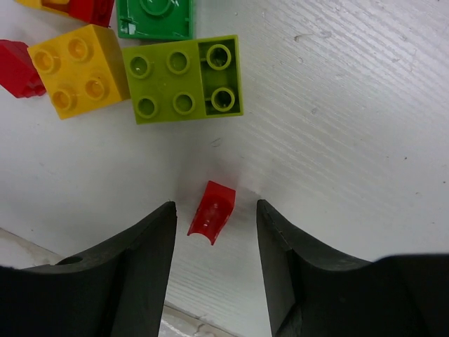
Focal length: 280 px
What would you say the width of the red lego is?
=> approx. 1.7 cm
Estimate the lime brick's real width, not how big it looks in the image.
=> approx. 3.0 cm
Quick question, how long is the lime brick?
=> approx. 4.6 cm
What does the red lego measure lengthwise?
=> approx. 2.8 cm
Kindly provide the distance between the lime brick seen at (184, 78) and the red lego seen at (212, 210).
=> approx. 6.6 cm
